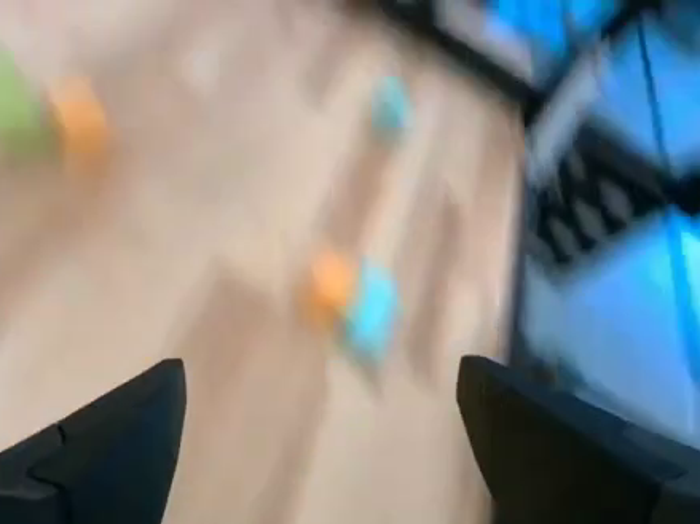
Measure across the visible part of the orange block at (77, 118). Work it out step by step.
Real size ≈ 3.1 cm
Edges: (58, 124), (104, 111)
Size in the image = sqrt((104 - 58)^2 + (124 - 111)^2) = 48 px
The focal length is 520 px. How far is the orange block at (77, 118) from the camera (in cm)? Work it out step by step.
Distance = focal length * real size / size in the image = 520 * 3.1 / 48 = 33.6 cm
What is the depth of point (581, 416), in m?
0.08
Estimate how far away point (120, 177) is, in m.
0.36
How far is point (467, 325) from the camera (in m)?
0.42
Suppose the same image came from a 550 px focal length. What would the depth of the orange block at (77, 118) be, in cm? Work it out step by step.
Distance = focal length * real size / size in the image = 550 * 3.1 / 48 = 35.5 cm
